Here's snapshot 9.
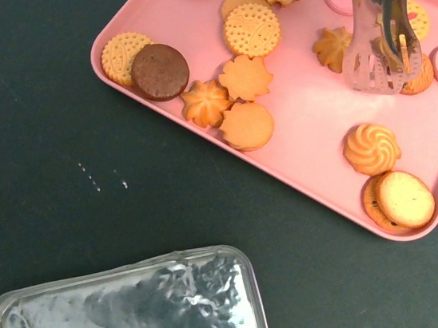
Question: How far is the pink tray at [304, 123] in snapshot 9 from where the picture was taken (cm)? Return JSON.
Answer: {"answer_cm": 27.9}

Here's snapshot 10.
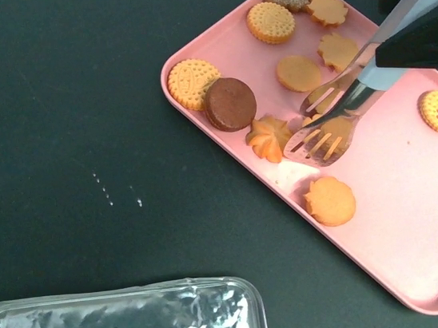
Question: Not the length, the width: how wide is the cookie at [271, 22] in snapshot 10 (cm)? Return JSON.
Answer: {"answer_cm": 4.7}

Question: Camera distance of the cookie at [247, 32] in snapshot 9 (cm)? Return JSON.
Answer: {"answer_cm": 28.8}

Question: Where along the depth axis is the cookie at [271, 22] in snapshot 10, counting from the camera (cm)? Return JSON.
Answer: {"answer_cm": 33.8}

